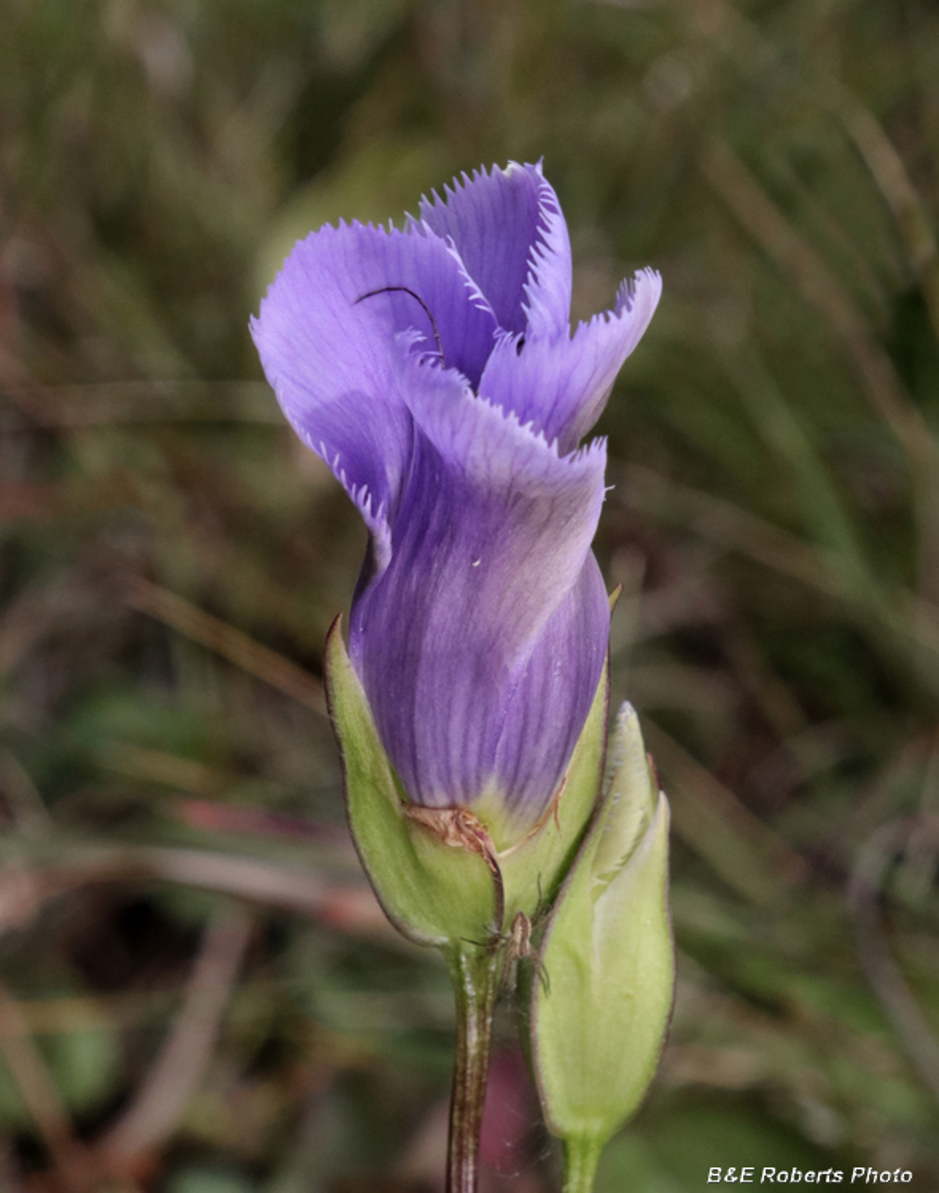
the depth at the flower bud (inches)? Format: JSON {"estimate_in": 4.7}
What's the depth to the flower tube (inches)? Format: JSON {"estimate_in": 4.2}
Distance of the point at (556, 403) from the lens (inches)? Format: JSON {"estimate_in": 4.2}
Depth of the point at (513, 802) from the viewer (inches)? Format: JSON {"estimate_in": 4.4}
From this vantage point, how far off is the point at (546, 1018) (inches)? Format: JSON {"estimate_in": 4.6}
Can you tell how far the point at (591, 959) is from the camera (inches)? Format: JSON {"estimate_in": 4.7}
